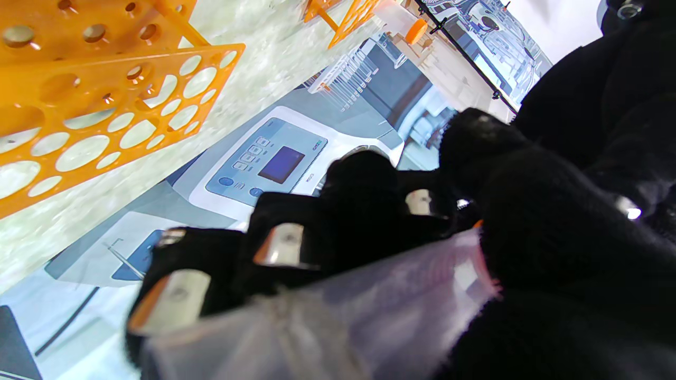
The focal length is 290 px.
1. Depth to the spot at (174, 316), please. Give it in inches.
2.5 inches
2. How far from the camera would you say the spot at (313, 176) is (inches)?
31.8 inches
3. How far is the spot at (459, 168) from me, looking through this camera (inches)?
3.1 inches
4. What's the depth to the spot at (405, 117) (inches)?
48.6 inches
